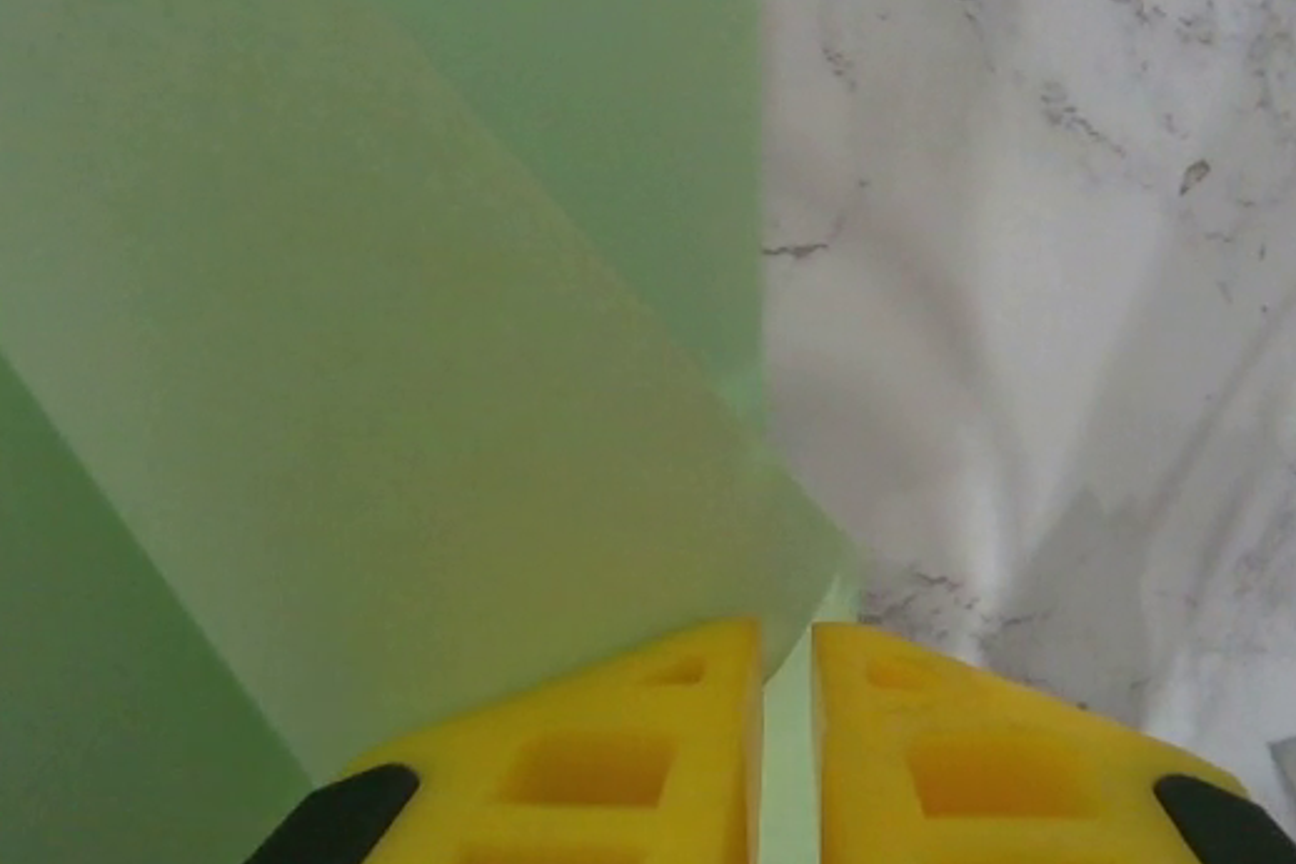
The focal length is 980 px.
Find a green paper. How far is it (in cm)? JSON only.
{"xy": [418, 460], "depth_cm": 7.1}
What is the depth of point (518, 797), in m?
0.067
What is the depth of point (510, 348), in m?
0.074
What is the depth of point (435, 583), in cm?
7.3
